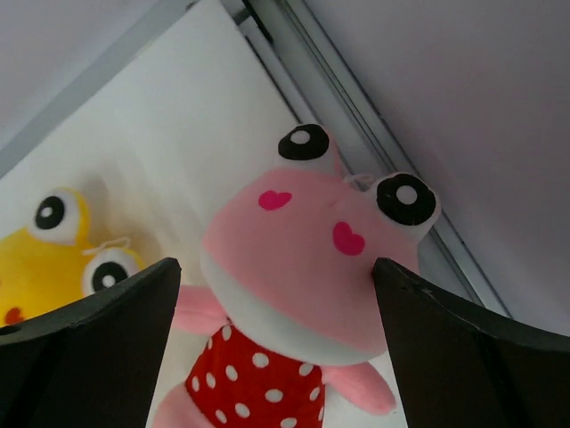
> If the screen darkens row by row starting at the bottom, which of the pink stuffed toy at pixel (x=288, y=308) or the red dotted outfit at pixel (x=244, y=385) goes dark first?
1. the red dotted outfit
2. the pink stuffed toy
1
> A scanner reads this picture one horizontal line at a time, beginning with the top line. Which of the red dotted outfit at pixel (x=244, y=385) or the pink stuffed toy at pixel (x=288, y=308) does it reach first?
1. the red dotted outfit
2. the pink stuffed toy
2
